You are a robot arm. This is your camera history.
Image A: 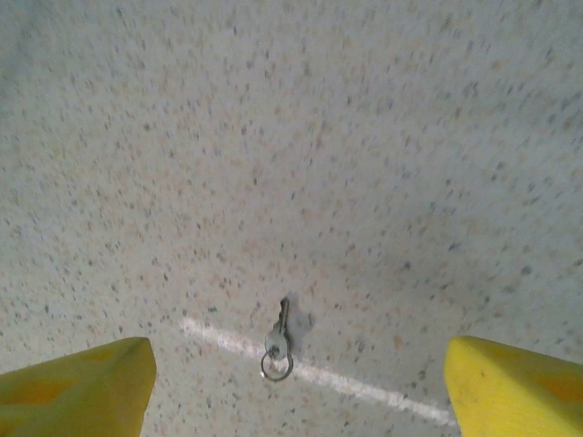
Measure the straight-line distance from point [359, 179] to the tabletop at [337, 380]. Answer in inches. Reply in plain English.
Estimated: 3.8 in.
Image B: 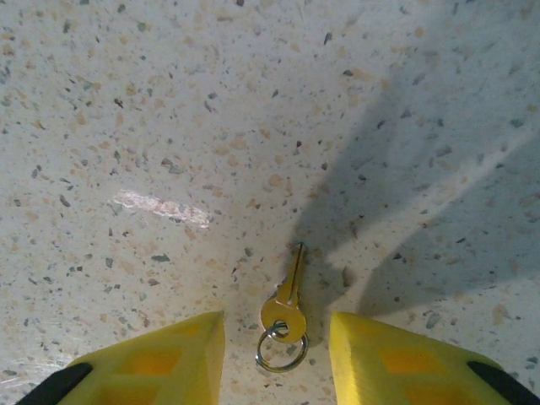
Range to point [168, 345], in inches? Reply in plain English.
Somewhere near 2.8 in.
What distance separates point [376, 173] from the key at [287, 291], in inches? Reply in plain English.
I'd say 1.6 in.
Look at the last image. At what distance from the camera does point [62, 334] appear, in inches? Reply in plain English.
I'd say 4.5 in.
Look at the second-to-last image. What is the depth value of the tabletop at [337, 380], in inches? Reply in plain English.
Roughly 6.7 in.
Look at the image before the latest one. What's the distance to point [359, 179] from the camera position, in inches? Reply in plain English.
It's about 6.5 in away.
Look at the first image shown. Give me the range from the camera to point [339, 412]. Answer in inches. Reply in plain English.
Approximately 6.6 in.
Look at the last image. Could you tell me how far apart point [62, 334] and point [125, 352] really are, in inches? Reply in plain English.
Estimated: 2.5 in.
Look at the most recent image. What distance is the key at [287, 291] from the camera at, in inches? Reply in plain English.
The key at [287, 291] sits about 3.7 in away.
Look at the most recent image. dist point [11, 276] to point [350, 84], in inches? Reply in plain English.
Straight line: 4.9 in.
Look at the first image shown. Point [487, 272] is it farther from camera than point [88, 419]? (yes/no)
yes
